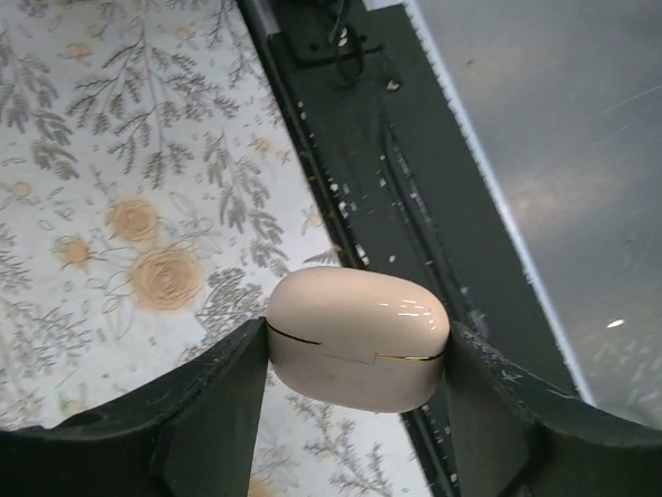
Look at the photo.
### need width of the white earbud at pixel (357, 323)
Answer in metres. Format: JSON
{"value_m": 0.049}

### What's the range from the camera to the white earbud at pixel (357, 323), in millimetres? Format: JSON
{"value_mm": 127}

